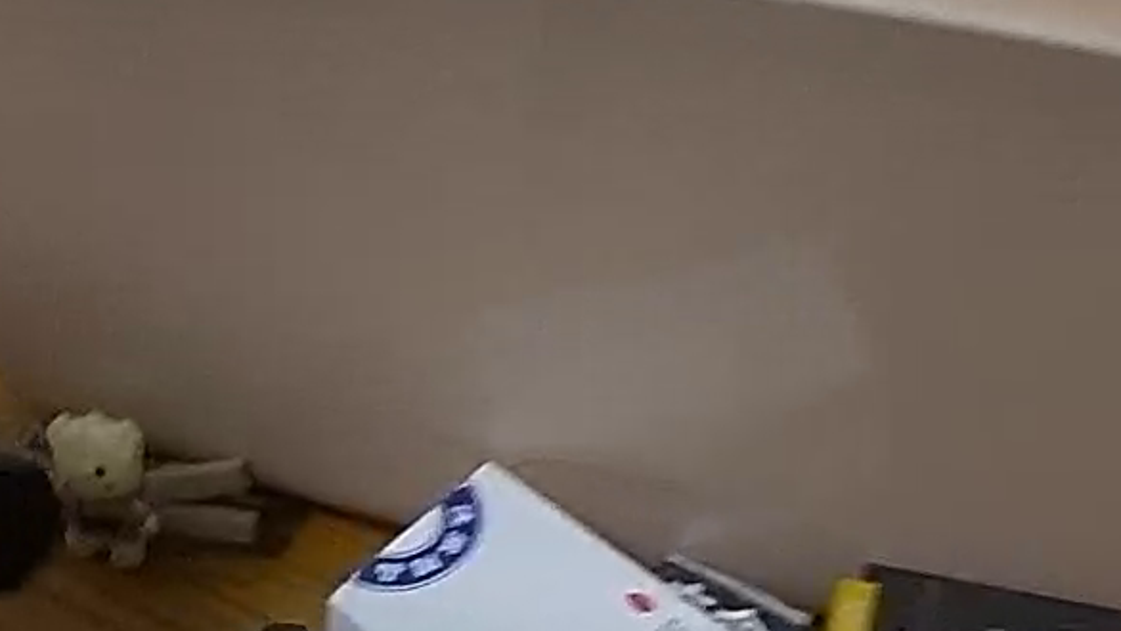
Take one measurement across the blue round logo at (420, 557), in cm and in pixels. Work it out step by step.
True span ≈ 1.7 cm
Endpoints: (383, 589), (481, 506)
Apparent span = sqrt((481 - 383)^2 + (589 - 506)^2) = 128 px
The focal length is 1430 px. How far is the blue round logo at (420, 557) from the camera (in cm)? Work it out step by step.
Distance from the camera = focal length * true span / apparent span = 1430 * 1.7 / 128 = 19.0 cm
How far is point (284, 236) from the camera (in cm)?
17.3
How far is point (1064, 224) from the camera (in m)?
0.144
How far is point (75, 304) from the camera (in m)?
0.200
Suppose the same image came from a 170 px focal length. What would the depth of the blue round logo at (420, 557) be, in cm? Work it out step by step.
Distance from the camera = focal length * true span / apparent span = 170 * 1.7 / 128 = 2.3 cm
